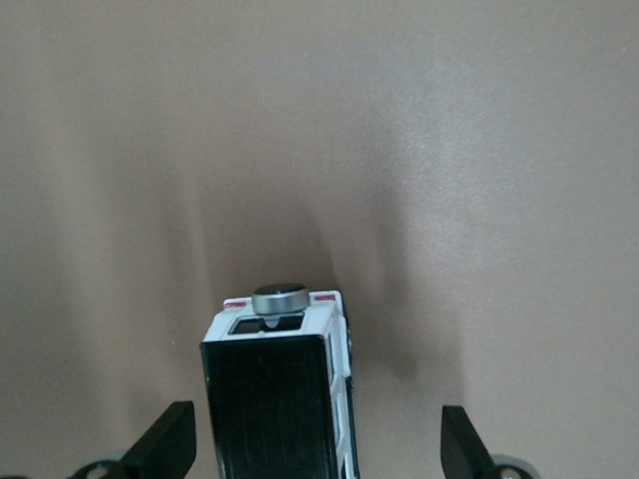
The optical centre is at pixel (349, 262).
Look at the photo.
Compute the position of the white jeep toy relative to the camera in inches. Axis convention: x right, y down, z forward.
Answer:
(-0.8, 2.1, 5.3)
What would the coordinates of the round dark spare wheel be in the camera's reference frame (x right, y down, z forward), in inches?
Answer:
(-1.0, 0.5, 5.8)
